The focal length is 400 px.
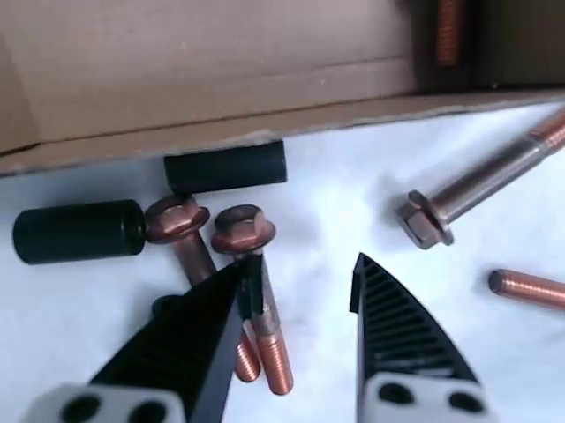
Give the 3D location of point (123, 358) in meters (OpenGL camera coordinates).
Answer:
(-0.035, -0.032, -0.088)

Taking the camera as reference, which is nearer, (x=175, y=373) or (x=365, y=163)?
(x=175, y=373)

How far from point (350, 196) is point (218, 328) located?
0.071 meters

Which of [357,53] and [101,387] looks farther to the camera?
[357,53]

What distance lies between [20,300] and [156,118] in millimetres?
88

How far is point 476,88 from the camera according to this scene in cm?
12.8

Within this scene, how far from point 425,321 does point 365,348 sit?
0.75 inches

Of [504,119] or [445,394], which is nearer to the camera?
[445,394]

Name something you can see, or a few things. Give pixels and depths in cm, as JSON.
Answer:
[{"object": "cardboard box", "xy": [212, 88], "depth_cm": 13.2}]

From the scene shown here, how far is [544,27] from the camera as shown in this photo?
0.324 feet

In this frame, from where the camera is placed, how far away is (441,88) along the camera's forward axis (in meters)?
0.133

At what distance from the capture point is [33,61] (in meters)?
0.130

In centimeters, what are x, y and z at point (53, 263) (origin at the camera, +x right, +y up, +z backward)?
(-7.8, -1.8, -13.5)

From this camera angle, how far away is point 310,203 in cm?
14.5

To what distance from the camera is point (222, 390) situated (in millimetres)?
96

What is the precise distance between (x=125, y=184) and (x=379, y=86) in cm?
9.3

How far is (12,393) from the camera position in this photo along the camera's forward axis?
16.2 cm

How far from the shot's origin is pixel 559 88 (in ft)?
0.313
